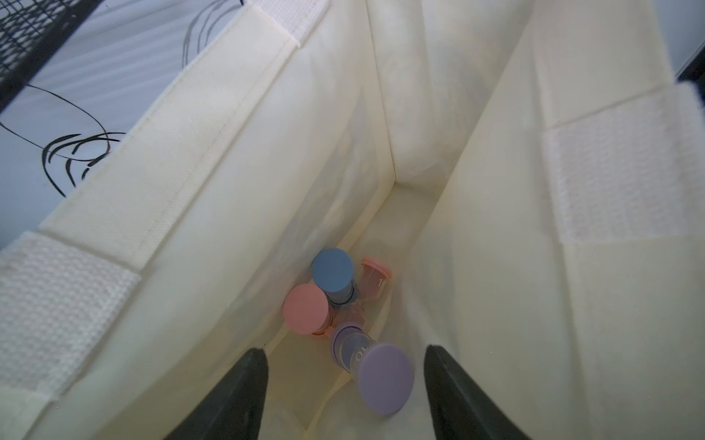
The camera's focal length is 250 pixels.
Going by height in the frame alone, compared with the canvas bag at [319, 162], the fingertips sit lower.
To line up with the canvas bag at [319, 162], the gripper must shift left.
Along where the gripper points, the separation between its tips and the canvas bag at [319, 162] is 114 mm.
